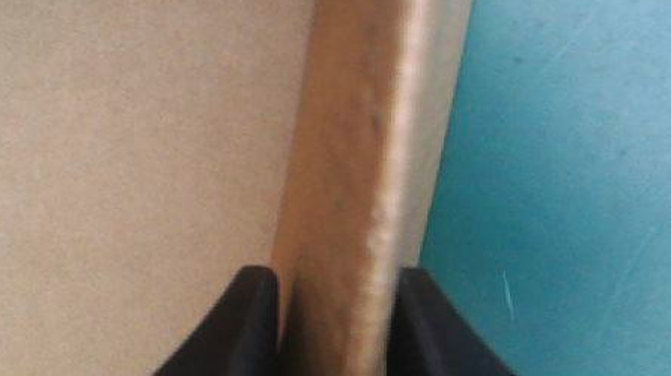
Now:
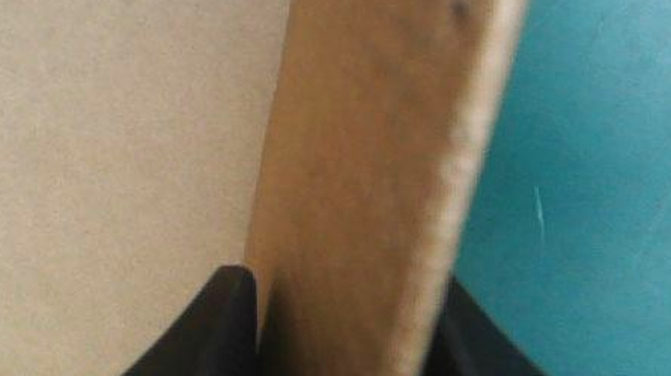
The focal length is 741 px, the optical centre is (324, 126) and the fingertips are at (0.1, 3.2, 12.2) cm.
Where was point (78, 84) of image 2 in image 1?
[71, 188]
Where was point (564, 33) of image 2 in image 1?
[519, 133]
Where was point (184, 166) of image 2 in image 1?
[170, 260]
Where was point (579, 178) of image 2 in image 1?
[541, 261]
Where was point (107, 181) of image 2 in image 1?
[98, 278]
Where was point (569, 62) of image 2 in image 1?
[524, 157]
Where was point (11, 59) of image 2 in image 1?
[9, 168]
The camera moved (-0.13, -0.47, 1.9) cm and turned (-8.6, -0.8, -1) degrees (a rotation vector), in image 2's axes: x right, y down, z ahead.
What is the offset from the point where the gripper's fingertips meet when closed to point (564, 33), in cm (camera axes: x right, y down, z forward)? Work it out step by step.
In image 1: (519, 133)
Lens distortion: small
With the camera's turn undone = (519, 133) rotated by (8.6, 0.8, 1) degrees = (533, 24)
Shift in x = 533 - 564 = -31 px
Pixels from centre = 533 - 324 = 209 px
Depth = (focal length * move right - pixels from centre * move ahead) / shift = (741 * (-0.13) - 209 * 1.9) / (-31) = (-96.33 - 397.1) / (-31) = -493.43 / (-31) = 15.9 cm
Right of the camera = (x - centre x) * depth / focal length = (564 - 324) * 15.9 / 741 = 5.1 cm
Down from the camera = (y - centre y) * depth / focal length = (33 - 126) * 15.9 / 741 = -2.0 cm
Offset = (right, down, depth) - fingertips = (5.1, -2.0, 15.9) - (0.1, 3.2, 12.2) = (5.0, -5.2, 3.7) cm
If I closed now, would that point be between the fingertips? no
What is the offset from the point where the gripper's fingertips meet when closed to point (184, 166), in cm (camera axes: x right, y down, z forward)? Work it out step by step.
In image 1: (170, 260)
Lens distortion: small
With the camera's turn undone = (170, 260) rotated by (8.6, 0.8, 1) degrees = (182, 145)
Shift in y = 145 - 166 = -21 px
Pixels from centre = 145 - 126 = 19 px
Depth = (focal length * move down - pixels from centre * move ahead) / shift = (741 * (-0.47) - 19 * 1.9) / (-21) = (-348.27 - 36.1) / (-21) = -384.37 / (-21) = 18.3 cm
Right of the camera = (x - centre x) * depth / focal length = (184 - 324) * 18.3 / 741 = -3.5 cm
Down from the camera = (y - centre y) * depth / focal length = (166 - 126) * 18.3 / 741 = 1.0 cm
Offset = (right, down, depth) - fingertips = (-3.5, 1.0, 18.3) - (0.1, 3.2, 12.2) = (-3.6, -2.2, 6.1) cm
If I closed now, would that point be between the fingertips? no
